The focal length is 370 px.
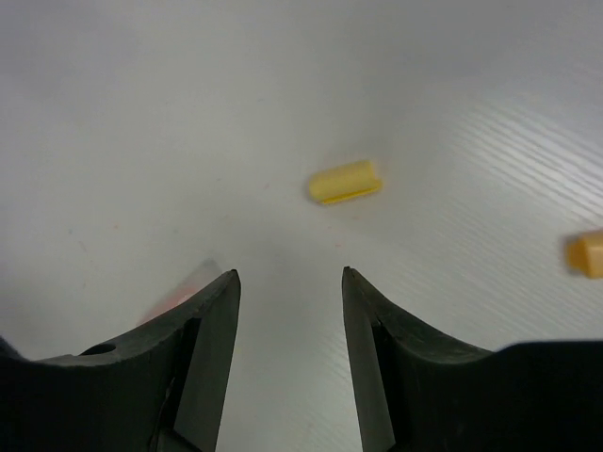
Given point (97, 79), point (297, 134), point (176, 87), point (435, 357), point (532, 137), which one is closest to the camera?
point (435, 357)

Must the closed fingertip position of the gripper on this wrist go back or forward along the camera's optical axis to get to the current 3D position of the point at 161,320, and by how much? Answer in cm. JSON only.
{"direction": "back", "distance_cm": 5.5}

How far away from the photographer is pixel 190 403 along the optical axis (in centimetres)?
8.5

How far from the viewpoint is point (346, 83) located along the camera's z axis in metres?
0.24

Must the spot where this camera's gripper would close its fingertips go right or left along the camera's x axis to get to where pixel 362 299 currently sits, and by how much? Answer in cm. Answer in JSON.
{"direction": "right", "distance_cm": 2.2}

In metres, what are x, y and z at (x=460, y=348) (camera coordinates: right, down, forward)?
(0.030, 0.023, 0.071)

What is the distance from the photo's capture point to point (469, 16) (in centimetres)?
21.9

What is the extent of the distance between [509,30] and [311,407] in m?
0.27

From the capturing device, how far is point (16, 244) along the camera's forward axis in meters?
0.34

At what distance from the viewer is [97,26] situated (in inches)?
12.00

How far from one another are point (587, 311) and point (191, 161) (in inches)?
10.79

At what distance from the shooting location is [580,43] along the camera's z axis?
203 millimetres

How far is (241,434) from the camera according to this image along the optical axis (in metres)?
0.28

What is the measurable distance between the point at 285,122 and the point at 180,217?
110mm

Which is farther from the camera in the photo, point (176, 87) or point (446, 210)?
point (176, 87)

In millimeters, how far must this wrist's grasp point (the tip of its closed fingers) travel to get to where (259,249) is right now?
122

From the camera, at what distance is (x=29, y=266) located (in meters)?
0.34

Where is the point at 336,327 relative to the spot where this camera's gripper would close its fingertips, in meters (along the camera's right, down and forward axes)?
(0.028, 0.048, 0.104)

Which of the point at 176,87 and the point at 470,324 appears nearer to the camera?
the point at 470,324

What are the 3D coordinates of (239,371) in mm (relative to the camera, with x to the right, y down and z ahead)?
(-48, 107, 277)

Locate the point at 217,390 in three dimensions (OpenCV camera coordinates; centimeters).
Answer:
(-2.5, 4.8, 10.9)

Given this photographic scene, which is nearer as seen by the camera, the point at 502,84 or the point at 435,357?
the point at 435,357

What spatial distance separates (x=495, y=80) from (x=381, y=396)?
0.687 feet

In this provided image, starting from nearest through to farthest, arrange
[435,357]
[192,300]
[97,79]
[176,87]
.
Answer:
1. [435,357]
2. [192,300]
3. [176,87]
4. [97,79]

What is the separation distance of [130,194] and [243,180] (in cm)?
10.3

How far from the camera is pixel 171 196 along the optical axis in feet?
0.95

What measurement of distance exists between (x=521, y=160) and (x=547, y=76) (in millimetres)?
48
